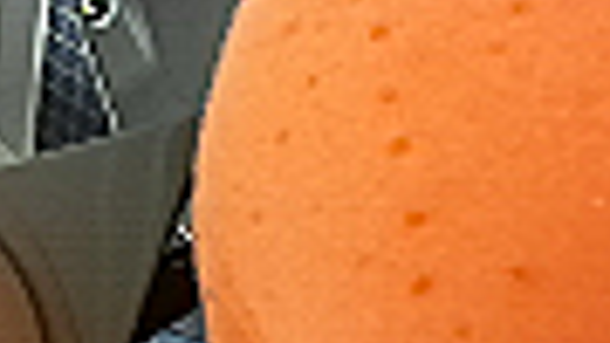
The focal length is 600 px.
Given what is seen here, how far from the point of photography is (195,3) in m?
0.599

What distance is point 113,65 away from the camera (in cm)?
68.4

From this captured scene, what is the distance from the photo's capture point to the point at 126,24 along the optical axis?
25.83 inches

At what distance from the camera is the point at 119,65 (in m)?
0.678

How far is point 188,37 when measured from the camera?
610 millimetres
